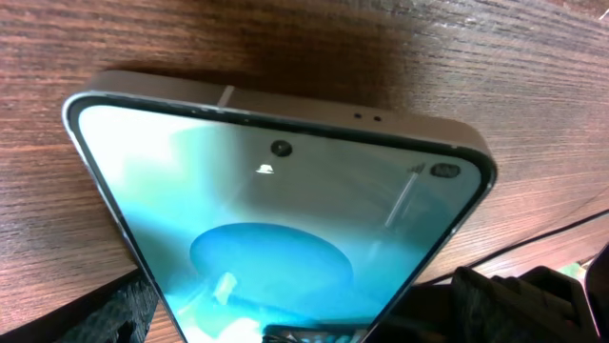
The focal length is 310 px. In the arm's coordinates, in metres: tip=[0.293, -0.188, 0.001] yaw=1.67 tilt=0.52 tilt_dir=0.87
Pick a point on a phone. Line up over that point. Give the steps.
Phone: at (290, 200)
Spot straight below the gripper: (301, 281)
Offset right in the picture ≈ -0.002 m
Offset up in the picture ≈ 0.043 m
Picture right, in the arm's axes = (cos(yaw), sin(yaw)) = (cos(1.67), sin(1.67)) = (-0.099, 0.995)
Picture up, in the arm's axes = (-sin(yaw), cos(yaw)) = (-0.995, -0.099)
Move = offset right × picture right + offset up × picture up = -0.002 × (-0.099, 0.995) + 0.043 × (-0.995, -0.099) = (-0.043, -0.006) m
Target = tip + move = (0.293, -0.188) + (-0.043, -0.006) = (0.250, -0.194) m
Length of the move = √((-0.043)² + (-0.006)²) = 0.043 m
Lined up before the move (within 0.02 m)? 0.043 ≥ 0.02, so no
